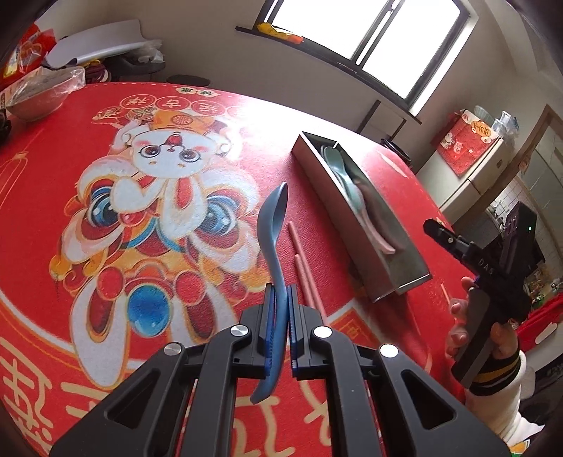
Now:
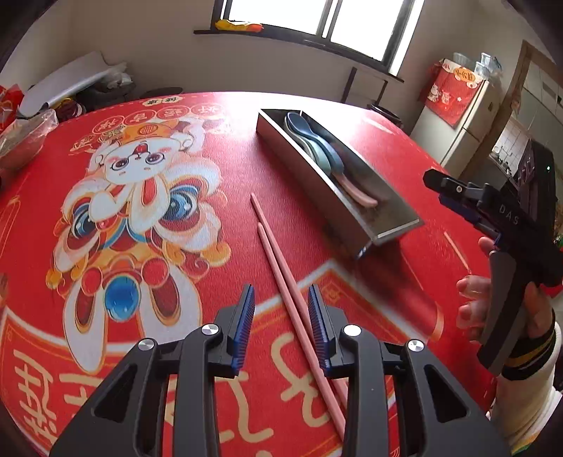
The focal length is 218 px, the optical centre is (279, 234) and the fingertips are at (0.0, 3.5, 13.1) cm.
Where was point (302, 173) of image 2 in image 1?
[335, 208]
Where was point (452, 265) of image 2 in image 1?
[444, 314]
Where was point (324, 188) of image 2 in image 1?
[356, 227]
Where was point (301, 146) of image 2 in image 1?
[337, 180]
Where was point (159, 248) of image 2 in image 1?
[195, 262]
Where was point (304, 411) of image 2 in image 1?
[321, 432]
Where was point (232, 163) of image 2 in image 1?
[269, 182]
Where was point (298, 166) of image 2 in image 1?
[333, 200]
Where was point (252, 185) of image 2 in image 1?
[289, 211]
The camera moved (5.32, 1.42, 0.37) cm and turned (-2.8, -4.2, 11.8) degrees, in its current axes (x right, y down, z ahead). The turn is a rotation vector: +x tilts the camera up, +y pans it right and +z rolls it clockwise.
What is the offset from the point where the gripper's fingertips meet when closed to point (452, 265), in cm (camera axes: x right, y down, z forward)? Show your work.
Same point in image 1: (444, 314)
Lens distortion: too large to triangulate
Depth ≈ 23.2 cm
Right of the camera ≈ 24.4 cm
Down from the camera ≈ 4.4 cm
Offset = (right, down, depth) − fingertips = (24.4, 4.4, 23.2) − (0.0, 3.5, 13.1) = (24.4, 0.9, 10.1) cm
Is that point where the fingertips would close? no
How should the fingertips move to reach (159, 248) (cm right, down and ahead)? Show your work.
Same point in image 1: (195, 262)
Lens distortion: too large to triangulate
Depth ≈ 16.8 cm
Right of the camera ≈ -10.4 cm
Down from the camera ≈ 1.3 cm
Offset = (right, down, depth) − fingertips = (-10.4, 1.3, 16.8) − (0.0, 3.5, 13.1) = (-10.4, -2.2, 3.7) cm
Is that point where the fingertips would close? no
